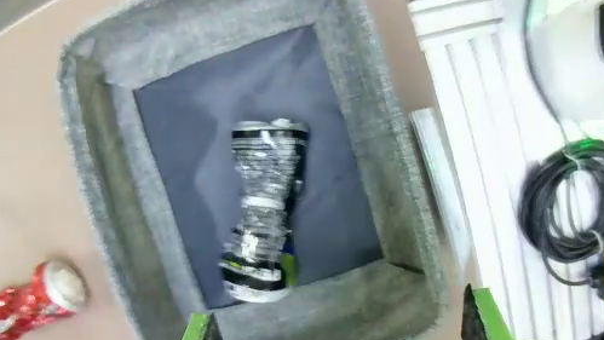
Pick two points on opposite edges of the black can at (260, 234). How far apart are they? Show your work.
True size ≈ 13.2 cm
Endpoints: (254, 301), (271, 121)
Size in the image = √((271 - 254)² + (301 - 121)²) = 181 px
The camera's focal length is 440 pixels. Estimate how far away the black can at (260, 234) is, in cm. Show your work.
Distance = focal length × true size / size in the image = 440 × 13.2 / 181 = 32.1 cm
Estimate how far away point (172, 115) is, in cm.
34.5
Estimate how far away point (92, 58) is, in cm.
30.0
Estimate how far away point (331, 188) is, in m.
0.353
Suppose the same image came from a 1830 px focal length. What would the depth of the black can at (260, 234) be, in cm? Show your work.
Distance = focal length × true size / size in the image = 1830 × 13.2 / 181 = 133.5 cm
